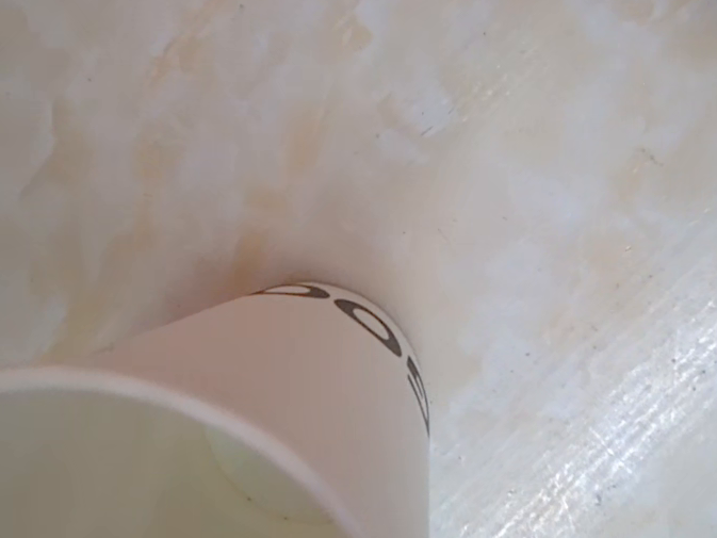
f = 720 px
| estimated 3D distance, the spot at pixel <88, 153> to the spot at pixel <316, 70> (meters) | 0.065 |
| distance the spot at pixel <514, 318> to the spot at pixel <395, 241> (meters) | 0.038 |
| the spot at pixel <103, 237> z distance from camera (meters) | 0.201 |
| dist the spot at pixel <707, 491> to the spot at pixel <485, 247> (meters) | 0.091 |
| the spot at pixel <707, 491> camera depth (meters) | 0.195 |
| the spot at pixel <395, 241> z distance from camera (meters) | 0.193 |
| camera depth of the spot at pixel <88, 153> (meters) | 0.198 |
